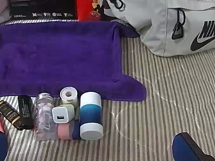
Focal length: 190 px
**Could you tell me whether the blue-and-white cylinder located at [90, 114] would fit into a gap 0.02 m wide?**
no

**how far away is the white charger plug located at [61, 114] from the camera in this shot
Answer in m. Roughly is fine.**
about 0.30 m

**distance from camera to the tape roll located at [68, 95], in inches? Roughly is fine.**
about 13 in

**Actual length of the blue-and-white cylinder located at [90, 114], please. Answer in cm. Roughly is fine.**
about 8 cm

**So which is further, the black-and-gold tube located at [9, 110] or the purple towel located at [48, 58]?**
the purple towel

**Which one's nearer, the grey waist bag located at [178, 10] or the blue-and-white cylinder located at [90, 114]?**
the blue-and-white cylinder

